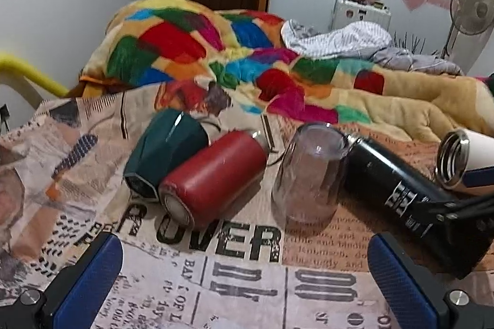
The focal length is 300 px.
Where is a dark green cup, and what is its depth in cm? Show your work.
Position in the image: (173, 135)
Endpoints: (129, 186), (192, 117)
Size in pixels = √((192 - 129)² + (186 - 117)²) = 93 px
Physical size ≈ 10.0 cm
Depth = focal length × physical size / size in pixels = 300 × 10.0 / 93 = 32.3 cm
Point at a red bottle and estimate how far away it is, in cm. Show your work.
Position in the image: (205, 185)
Endpoints: (198, 151), (235, 199)
Size in pixels = √((235 - 198)² + (199 - 151)²) = 61 px
Physical size ≈ 5.8 cm
Depth = focal length × physical size / size in pixels = 300 × 5.8 / 61 = 28.5 cm
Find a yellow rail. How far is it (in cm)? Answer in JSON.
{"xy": [0, 62], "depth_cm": 85.5}
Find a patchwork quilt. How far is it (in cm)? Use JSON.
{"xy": [181, 42], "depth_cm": 70.1}
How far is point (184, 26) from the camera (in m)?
0.751
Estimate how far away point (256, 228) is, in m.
0.291
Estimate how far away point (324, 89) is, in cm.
72.4
